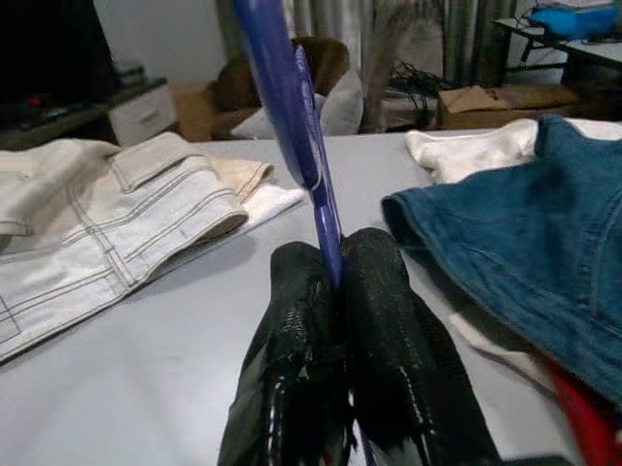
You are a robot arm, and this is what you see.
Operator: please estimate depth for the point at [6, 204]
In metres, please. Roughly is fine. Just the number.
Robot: 0.34
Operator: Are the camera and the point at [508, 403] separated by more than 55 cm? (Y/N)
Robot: N
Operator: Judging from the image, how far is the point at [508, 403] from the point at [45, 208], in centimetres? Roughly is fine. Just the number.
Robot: 43
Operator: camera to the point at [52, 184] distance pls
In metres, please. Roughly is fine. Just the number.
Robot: 0.40
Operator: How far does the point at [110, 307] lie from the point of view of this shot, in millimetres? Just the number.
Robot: 350
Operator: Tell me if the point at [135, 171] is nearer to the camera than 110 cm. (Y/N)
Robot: Y
